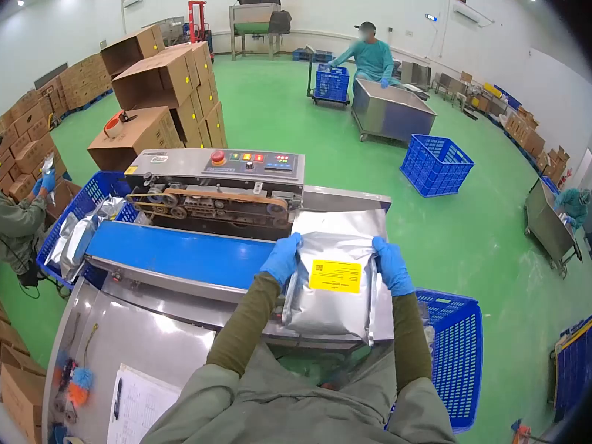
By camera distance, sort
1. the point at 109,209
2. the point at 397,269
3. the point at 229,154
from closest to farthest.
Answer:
the point at 397,269 → the point at 229,154 → the point at 109,209

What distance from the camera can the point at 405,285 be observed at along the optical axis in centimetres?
41.7

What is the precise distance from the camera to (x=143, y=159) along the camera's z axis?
23.63 inches

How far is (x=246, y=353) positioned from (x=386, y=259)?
0.329m

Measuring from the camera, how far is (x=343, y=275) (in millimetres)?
428

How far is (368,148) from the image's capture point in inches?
89.51

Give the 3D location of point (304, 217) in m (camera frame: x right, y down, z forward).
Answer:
(0.021, -0.011, 0.568)

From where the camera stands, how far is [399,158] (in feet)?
6.983

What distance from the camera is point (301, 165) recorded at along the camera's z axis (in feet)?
1.977

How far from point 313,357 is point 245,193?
80.4 cm

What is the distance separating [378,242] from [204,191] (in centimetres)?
44.2

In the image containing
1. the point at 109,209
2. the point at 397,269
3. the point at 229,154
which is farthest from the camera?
the point at 109,209

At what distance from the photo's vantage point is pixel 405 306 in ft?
1.307

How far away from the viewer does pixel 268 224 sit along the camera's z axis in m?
0.620

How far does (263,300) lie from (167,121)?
1007 millimetres

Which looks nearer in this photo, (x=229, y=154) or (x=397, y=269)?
(x=397, y=269)

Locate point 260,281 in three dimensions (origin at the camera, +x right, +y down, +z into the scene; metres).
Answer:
(-0.067, 0.114, 0.421)

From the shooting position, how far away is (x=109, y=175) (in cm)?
91.2

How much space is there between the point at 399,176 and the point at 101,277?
2.310m

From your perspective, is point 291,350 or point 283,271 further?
point 291,350

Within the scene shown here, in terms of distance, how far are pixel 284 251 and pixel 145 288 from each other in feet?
1.703

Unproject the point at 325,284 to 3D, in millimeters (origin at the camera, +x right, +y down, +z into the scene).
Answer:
(58, 119, 424)

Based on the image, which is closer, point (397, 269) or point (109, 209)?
point (397, 269)
